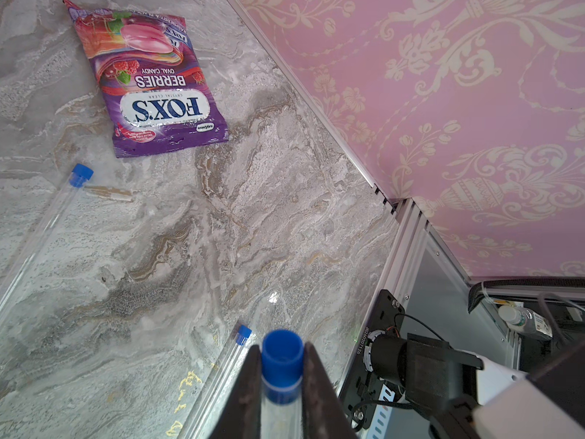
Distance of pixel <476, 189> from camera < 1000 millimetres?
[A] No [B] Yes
[B] Yes
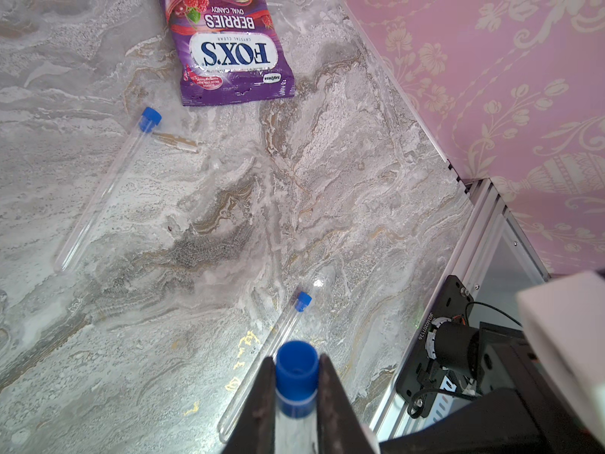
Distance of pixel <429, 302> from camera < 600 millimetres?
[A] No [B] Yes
[B] Yes
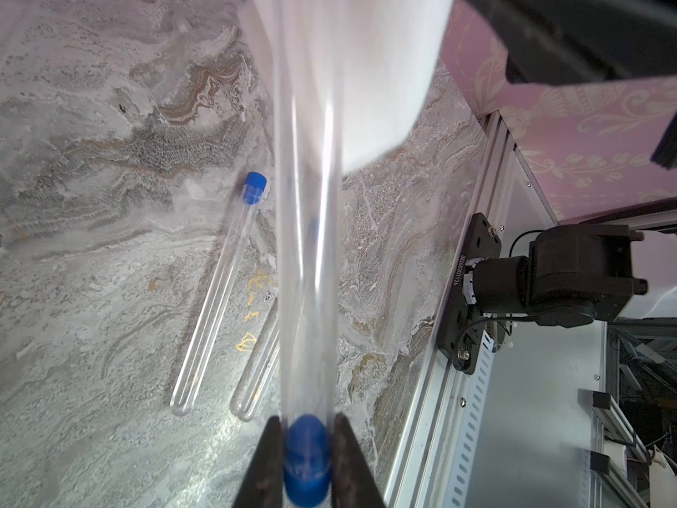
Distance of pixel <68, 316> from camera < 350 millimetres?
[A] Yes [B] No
[A] Yes
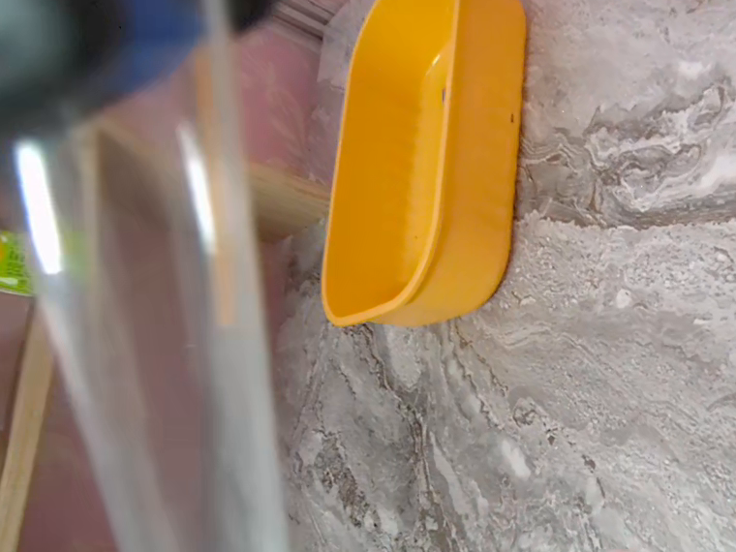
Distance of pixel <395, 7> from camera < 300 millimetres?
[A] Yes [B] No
[B] No
